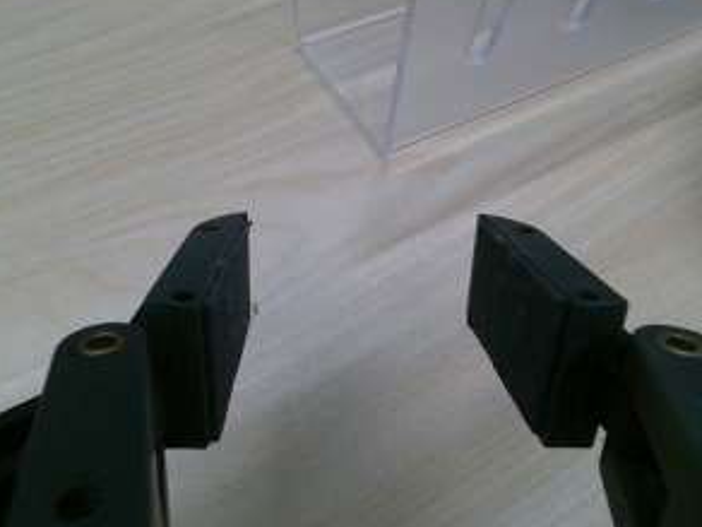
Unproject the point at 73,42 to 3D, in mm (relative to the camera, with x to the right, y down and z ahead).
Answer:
(-108, -86, 197)

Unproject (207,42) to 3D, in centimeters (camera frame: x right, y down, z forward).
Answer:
(-5.6, -8.7, 20.1)

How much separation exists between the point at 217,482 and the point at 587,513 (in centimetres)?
8.6

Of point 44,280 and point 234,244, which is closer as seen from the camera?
point 234,244

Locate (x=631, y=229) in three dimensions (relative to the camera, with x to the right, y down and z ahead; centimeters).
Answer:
(8.7, -1.1, 16.6)

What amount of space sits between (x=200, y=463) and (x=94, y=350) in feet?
0.208

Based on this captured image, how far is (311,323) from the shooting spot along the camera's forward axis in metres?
0.143

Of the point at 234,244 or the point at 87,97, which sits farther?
the point at 87,97

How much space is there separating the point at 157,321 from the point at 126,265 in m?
0.084

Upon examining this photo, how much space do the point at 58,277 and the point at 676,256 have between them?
18.3 cm

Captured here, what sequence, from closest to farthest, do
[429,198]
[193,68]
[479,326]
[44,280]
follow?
[479,326] → [44,280] → [429,198] → [193,68]

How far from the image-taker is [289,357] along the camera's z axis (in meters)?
0.137

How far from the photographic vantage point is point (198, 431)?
79 millimetres

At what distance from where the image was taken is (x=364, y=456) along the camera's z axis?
0.126 m

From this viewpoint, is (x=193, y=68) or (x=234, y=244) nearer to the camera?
(x=234, y=244)

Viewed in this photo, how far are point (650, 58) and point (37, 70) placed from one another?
23.6 cm

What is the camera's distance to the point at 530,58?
17.2 cm

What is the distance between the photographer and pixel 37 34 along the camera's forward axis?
19.8 cm

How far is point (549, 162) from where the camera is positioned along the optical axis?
0.179 meters

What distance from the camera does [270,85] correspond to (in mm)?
190

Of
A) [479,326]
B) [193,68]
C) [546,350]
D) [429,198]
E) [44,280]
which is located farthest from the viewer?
[193,68]

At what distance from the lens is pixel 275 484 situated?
0.121 meters
